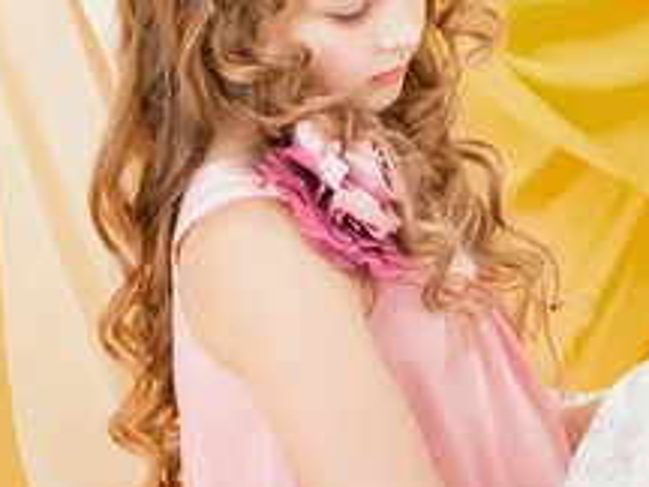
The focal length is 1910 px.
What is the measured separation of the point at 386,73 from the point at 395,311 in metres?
0.17

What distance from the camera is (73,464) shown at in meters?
1.88

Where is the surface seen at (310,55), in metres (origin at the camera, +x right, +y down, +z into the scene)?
(-0.01, -0.13, 1.34)

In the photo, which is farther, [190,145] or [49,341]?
[49,341]

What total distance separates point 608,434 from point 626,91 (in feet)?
2.25

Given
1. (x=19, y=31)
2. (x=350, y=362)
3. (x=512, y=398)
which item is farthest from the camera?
(x=19, y=31)

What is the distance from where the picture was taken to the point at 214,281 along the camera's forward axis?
1304 mm

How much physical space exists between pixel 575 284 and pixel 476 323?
2.07 feet

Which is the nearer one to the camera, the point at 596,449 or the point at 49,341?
the point at 596,449

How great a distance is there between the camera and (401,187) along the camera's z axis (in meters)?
1.38

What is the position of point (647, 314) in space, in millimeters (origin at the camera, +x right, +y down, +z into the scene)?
(342, 74, 2065)

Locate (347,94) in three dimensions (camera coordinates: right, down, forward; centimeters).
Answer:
(2, -11, 136)

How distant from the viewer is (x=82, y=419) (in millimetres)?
1870

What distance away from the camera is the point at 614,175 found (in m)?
2.01

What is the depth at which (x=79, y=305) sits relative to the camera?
185 centimetres

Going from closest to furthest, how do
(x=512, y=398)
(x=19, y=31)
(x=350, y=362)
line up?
(x=350, y=362) < (x=512, y=398) < (x=19, y=31)

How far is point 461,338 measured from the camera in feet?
4.65

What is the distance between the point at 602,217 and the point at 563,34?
20cm

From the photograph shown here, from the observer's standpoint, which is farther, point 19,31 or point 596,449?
point 19,31

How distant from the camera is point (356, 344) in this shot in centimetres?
125

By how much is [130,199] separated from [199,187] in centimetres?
13

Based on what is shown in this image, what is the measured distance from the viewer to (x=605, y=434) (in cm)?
139

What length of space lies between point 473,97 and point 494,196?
0.43 metres
